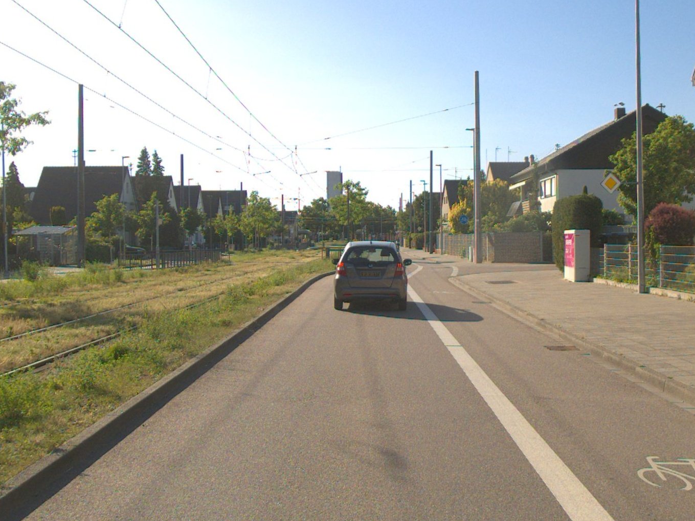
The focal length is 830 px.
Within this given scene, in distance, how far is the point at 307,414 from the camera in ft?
25.2

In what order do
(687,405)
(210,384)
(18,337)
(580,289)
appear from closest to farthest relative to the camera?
(687,405)
(210,384)
(18,337)
(580,289)

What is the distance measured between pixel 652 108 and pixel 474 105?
11.8 m

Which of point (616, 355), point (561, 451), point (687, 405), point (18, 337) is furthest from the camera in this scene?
point (18, 337)

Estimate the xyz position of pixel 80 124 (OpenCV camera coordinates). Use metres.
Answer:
(-17.49, -8.50, 54.95)

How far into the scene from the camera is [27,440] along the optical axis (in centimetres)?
632

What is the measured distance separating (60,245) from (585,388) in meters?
54.8

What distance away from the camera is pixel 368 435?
6925 millimetres

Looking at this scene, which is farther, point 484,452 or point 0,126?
point 0,126

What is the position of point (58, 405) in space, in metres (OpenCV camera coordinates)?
(-2.62, 1.25, 7.68)

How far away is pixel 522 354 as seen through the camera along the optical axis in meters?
11.8

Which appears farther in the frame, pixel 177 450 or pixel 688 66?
pixel 688 66

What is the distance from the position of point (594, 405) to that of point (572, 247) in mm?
20204

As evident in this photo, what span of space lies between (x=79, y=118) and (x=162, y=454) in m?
52.3

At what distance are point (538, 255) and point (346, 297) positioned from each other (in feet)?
114

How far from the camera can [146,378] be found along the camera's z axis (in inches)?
361

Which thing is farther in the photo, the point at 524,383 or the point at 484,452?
the point at 524,383

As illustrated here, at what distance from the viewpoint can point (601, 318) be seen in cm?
1559

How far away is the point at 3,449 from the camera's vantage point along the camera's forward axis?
6115mm

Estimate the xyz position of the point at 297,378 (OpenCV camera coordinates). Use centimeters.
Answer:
(-57, 131, 969)

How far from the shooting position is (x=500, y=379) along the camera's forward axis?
383 inches

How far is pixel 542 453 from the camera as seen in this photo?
6.28 m

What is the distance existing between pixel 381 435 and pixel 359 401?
4.89 ft
